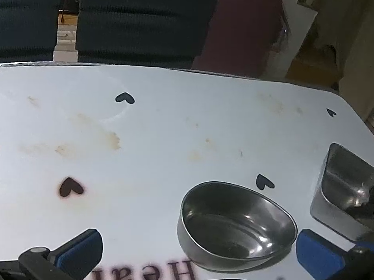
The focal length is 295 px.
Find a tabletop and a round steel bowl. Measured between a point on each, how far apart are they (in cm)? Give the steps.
Tabletop: at (43, 152), depth ~ 30.6 cm
Round steel bowl: at (235, 231), depth ~ 31.2 cm
Difference in the image plane ~ 23.7 cm
Depth difference = 31.2 - 30.6 = 0.6 cm
Straight-line distance = sqrt(difference in the image plane**2 + depth difference**2) = sqrt(23.7**2 + 0.6**2) = 23.7 cm
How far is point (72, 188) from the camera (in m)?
0.289
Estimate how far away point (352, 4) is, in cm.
226.7
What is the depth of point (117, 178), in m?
0.317
